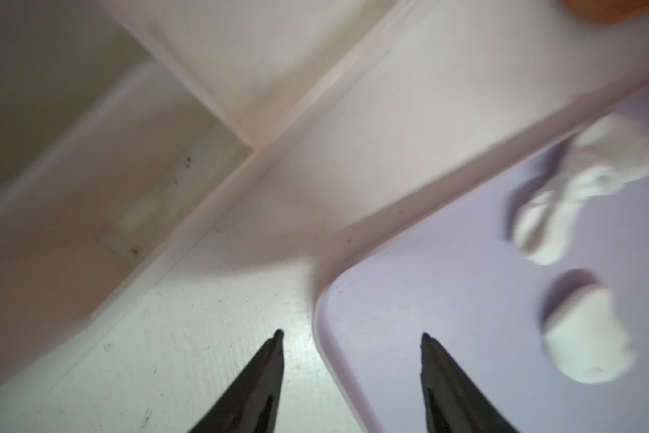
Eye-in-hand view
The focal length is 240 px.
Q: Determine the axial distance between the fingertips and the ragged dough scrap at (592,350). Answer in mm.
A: 52 millimetres
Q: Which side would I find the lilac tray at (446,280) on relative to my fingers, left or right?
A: right
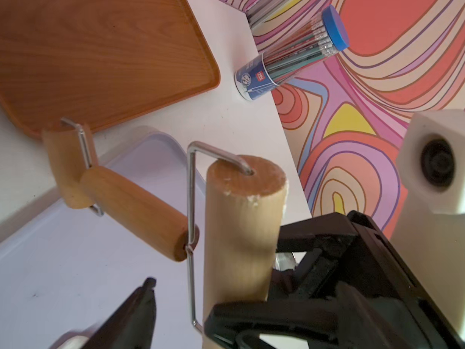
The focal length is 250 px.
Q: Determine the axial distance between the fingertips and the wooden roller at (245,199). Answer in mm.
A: 19 millimetres
